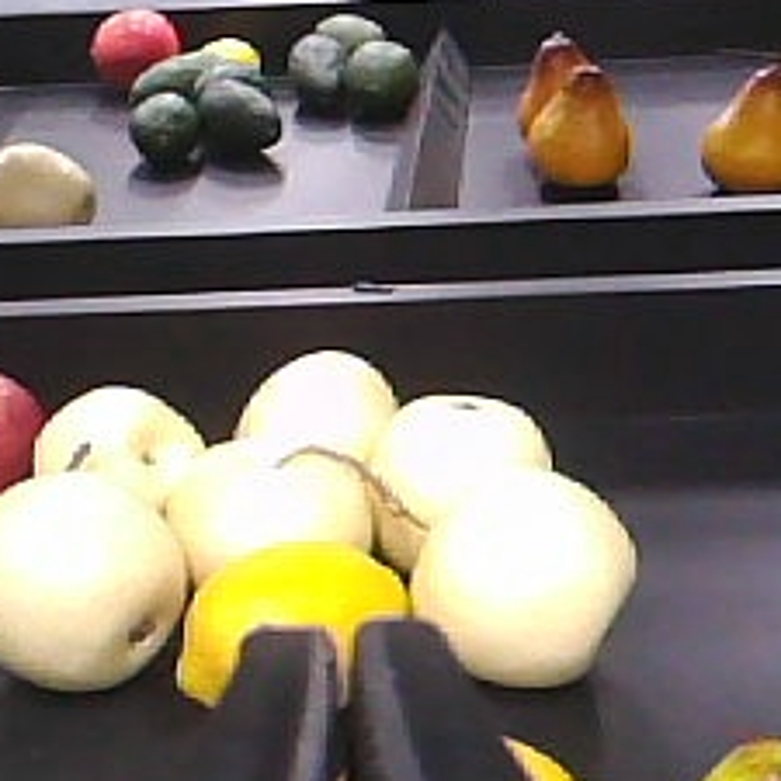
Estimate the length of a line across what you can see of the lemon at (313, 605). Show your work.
Actual size ≈ 8.4 cm
Endpoints: (184, 640), (402, 582)
Size in the image = √((402 - 184)² + (640 - 582)²) = 226 px
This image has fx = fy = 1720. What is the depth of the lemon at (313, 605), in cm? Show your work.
Distance from the camera = focal length × actual size / size in the image = 1720 × 8.4 / 226 = 63.9 cm
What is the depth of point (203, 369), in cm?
87.2
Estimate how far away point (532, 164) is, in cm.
130.9
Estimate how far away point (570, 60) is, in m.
1.281
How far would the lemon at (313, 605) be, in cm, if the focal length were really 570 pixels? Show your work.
Distance from the camera = focal length × actual size / size in the image = 570 × 8.4 / 226 = 21.2 cm
